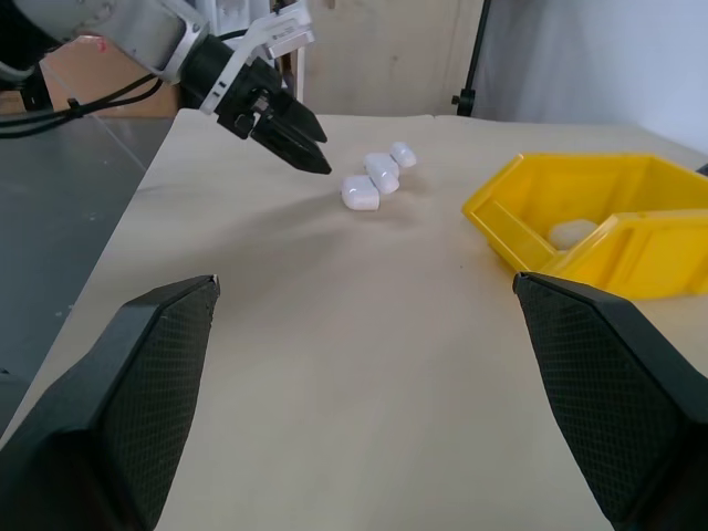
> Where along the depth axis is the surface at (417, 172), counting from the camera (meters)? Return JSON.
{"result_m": 0.519}
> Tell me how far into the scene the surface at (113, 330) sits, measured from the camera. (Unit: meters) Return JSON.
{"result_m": 0.069}
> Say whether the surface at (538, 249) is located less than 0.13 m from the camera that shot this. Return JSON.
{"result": false}
